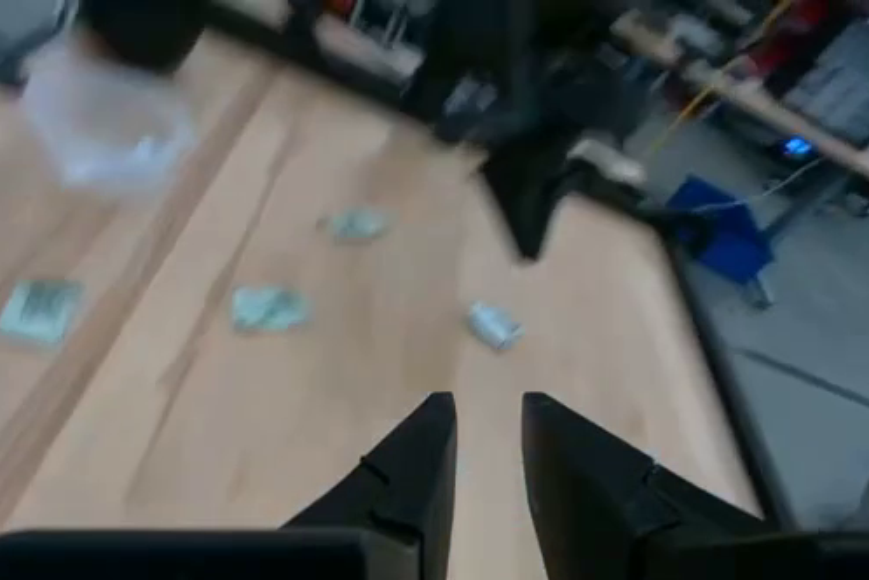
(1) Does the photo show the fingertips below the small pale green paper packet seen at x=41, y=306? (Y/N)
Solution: Y
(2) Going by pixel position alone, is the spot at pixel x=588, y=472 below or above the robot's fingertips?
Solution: below
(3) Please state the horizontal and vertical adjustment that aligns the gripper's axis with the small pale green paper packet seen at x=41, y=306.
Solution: left by 249 millimeters / down by 58 millimeters
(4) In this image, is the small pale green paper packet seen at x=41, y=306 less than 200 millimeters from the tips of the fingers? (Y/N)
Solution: N
